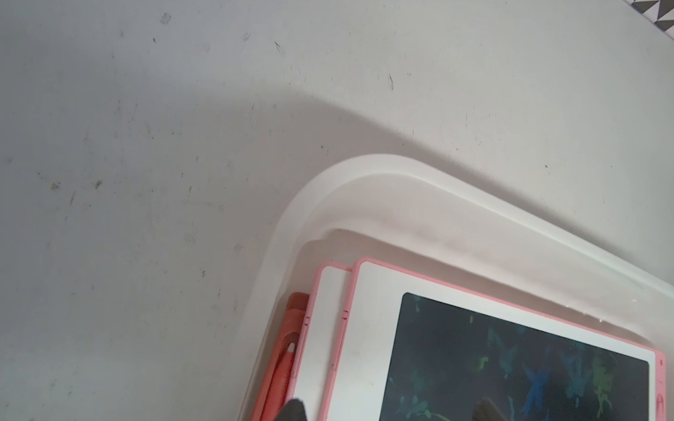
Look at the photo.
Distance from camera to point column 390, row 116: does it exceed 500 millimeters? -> Nope.
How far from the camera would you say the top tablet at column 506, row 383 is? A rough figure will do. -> Roughly 173 millimeters.
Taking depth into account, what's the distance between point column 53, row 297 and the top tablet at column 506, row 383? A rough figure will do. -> Roughly 234 millimeters.
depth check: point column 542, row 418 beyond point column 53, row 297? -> Yep.
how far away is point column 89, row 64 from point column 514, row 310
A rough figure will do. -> Roughly 266 millimeters.
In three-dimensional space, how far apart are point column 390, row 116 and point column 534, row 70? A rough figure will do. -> Roughly 171 millimeters.
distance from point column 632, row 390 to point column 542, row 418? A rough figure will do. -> Roughly 92 millimeters.
